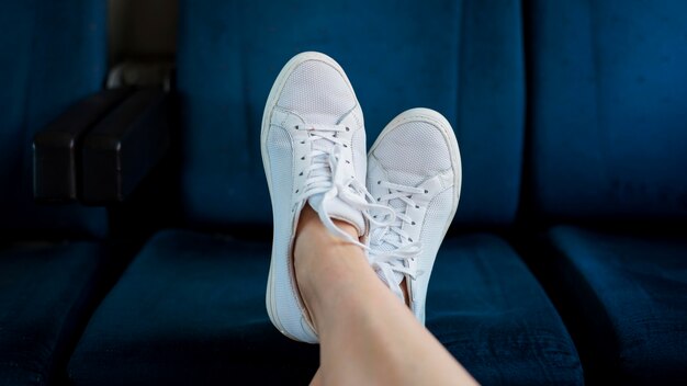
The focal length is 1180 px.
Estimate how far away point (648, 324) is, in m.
1.05
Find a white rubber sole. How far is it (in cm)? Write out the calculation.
Location: (269, 177)
Opposite edges: (276, 326), (295, 56)
Apparent span = √((295 - 276)² + (326 - 56)²) = 271 px
True span ≈ 26.8 cm
Depth = focal length · true span / apparent span = 1180 · 26.8 / 271 = 116.7 cm
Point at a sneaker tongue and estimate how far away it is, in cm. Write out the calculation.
Location: (338, 211)
Opposite edges: (310, 196), (364, 225)
Apparent span = √((364 - 310)² + (225 - 196)²) = 61 px
True span ≈ 5.4 cm
Depth = focal length · true span / apparent span = 1180 · 5.4 / 61 = 104.5 cm
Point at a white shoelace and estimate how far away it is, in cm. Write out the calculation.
Location: (335, 179)
Opposite edges: (311, 124), (367, 249)
Apparent span = √((367 - 311)² + (249 - 124)²) = 137 px
True span ≈ 12.6 cm
Depth = focal length · true span / apparent span = 1180 · 12.6 / 137 = 108.5 cm
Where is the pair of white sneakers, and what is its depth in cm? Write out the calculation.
Location: (355, 183)
Opposite edges: (306, 54), (420, 321)
Apparent span = √((420 - 306)² + (321 - 54)²) = 290 px
True span ≈ 28.3 cm
Depth = focal length · true span / apparent span = 1180 · 28.3 / 290 = 115.2 cm
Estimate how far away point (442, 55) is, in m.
1.25
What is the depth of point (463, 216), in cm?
126.5
